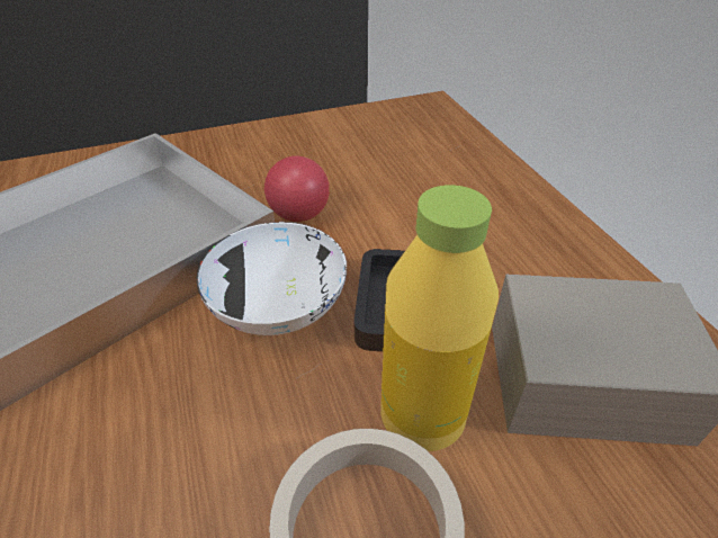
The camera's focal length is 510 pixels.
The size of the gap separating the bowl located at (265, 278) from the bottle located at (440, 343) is 0.057 metres.
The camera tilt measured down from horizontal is 43°.
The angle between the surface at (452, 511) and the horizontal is 0°.
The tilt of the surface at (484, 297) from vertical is 24°.
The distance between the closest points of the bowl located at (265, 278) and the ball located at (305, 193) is 0.034 metres.
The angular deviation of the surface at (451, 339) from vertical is 0°.
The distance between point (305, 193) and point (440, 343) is 0.228 metres.
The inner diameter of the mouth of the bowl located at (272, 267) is 0.101 metres.
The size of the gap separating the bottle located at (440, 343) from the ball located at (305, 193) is 0.169 metres.
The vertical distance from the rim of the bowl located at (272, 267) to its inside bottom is 0.036 metres.
